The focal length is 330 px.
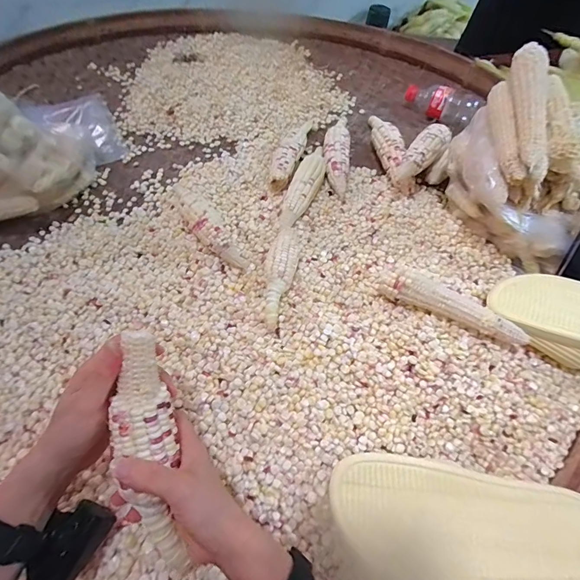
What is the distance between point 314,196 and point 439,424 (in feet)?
1.25

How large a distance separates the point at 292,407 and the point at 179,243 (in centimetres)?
29.0

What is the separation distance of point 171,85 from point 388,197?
56.9cm

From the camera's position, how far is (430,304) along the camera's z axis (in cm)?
42.0

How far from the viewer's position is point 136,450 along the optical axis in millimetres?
258

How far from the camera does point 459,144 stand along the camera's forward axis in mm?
517

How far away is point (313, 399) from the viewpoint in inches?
15.16

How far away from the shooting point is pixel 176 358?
41.9cm

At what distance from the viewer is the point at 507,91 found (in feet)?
1.48

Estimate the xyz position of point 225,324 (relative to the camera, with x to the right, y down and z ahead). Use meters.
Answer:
(-0.084, 0.046, 0.436)

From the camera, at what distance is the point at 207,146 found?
0.65m

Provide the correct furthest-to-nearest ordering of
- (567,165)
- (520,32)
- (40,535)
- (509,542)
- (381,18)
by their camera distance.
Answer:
(381,18)
(520,32)
(567,165)
(509,542)
(40,535)

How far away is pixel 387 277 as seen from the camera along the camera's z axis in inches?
16.97

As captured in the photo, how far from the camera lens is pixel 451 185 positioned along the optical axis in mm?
543

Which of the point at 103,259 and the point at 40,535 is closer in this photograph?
the point at 40,535

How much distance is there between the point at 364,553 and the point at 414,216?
1.489 feet

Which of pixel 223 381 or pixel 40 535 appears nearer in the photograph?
pixel 40 535

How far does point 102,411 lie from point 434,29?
108.31 inches

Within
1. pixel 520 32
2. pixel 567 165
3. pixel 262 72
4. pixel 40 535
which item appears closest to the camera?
pixel 40 535

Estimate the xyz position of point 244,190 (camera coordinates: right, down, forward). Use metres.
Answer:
(-0.077, -0.170, 0.566)

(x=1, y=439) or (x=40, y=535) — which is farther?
(x=1, y=439)

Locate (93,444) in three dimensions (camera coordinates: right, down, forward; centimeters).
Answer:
(-16.0, 12.6, 27.1)

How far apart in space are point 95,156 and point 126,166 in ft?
0.29
